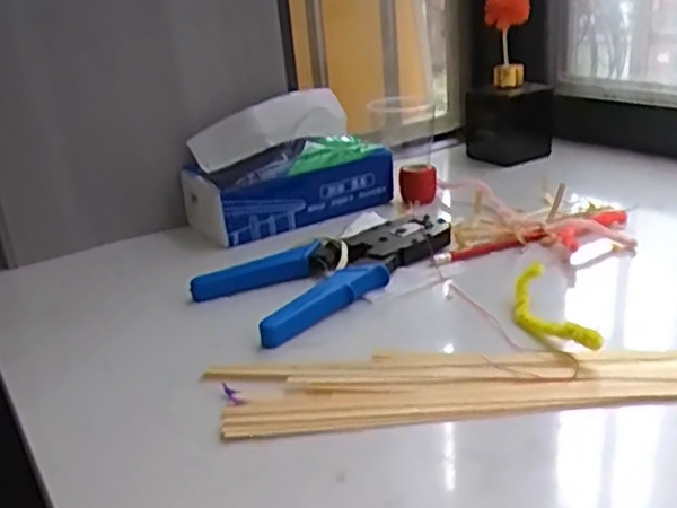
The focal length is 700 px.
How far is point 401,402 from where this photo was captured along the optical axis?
0.360 meters

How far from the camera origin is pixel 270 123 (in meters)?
0.615

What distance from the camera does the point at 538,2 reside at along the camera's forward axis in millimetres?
815

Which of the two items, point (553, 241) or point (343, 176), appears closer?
point (553, 241)

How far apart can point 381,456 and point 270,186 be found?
405 mm

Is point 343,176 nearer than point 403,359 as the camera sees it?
No

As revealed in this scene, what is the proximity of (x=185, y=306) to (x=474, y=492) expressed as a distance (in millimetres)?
551

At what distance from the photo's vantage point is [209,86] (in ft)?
2.141

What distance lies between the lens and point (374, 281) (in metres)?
0.483

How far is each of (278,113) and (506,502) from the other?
59.2 cm

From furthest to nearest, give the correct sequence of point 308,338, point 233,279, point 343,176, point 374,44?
point 374,44
point 343,176
point 233,279
point 308,338

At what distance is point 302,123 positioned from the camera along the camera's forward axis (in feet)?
2.081

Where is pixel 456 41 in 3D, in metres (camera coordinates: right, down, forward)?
(0.153, -0.276, 0.913)

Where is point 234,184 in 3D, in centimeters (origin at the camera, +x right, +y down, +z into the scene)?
(-8.8, -5.9, 59.3)

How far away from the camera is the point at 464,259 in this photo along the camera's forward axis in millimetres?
525

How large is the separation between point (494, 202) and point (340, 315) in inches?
8.51

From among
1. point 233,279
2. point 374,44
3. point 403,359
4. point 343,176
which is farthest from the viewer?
point 374,44

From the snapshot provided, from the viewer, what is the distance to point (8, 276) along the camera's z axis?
0.585 m

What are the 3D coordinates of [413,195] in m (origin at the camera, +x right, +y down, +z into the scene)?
(0.070, -0.054, 0.656)

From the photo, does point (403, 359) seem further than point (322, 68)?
No

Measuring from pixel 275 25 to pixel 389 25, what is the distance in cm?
31.1

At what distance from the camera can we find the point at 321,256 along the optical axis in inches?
20.70

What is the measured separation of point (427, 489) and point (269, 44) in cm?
57.2
